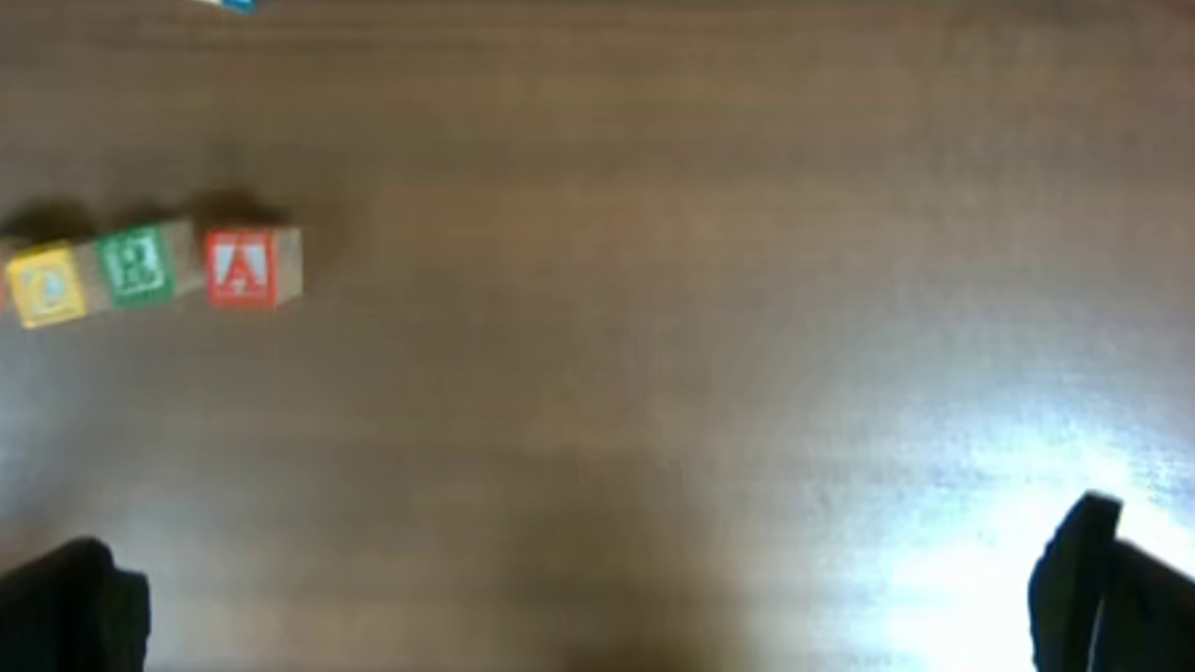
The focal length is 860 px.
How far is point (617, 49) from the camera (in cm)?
36.0
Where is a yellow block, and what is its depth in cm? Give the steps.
Position in the image: (41, 269)
Edge pixels: (37, 251), (53, 321)
Apparent size = √((53 - 37)² + (321 - 251)²) = 72 px
Physical size ≈ 3.1 cm
Depth = focal length · physical size / apparent size = 860 · 3.1 / 72 = 37.0 cm
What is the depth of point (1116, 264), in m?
0.354
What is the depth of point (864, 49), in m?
0.351
